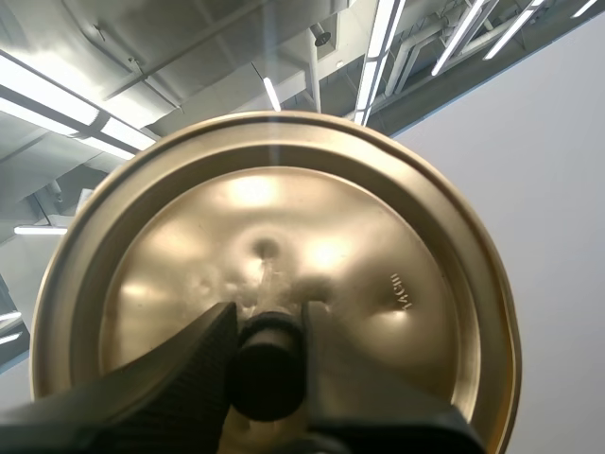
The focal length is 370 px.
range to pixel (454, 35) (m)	2.92
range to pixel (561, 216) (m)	0.44
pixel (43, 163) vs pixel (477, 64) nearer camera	pixel (43, 163)
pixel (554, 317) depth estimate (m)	0.42
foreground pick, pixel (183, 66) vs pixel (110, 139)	pixel (110, 139)
